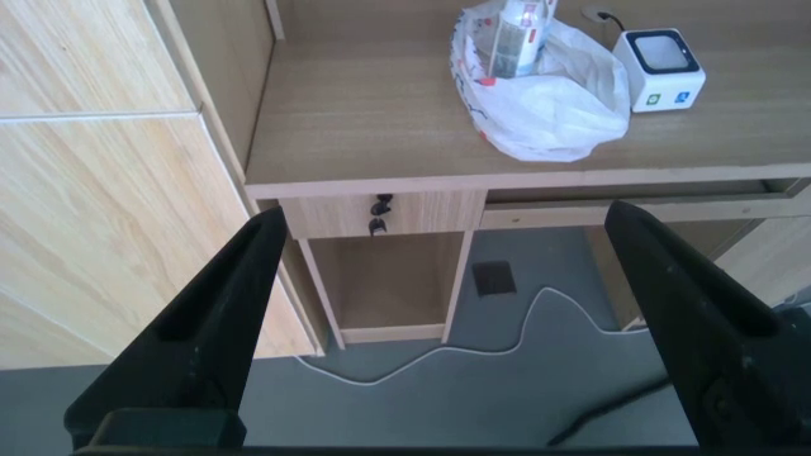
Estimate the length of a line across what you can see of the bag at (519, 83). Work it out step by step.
Actual span ≈ 23.1 cm
Endpoints: (450, 58), (628, 122)
Span in pixels = √((628 - 450)² + (122 - 58)²) = 189 px
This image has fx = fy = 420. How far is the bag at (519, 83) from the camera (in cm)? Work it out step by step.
Distance = focal length · actual span / span in pixels = 420 · 23.1 / 189 = 51.3 cm
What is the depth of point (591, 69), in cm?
58.6
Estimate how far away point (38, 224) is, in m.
0.539
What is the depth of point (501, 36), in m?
0.478
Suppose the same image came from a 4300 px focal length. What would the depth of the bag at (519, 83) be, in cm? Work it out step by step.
Distance = focal length · actual span / span in pixels = 4300 · 23.1 / 189 = 525.6 cm
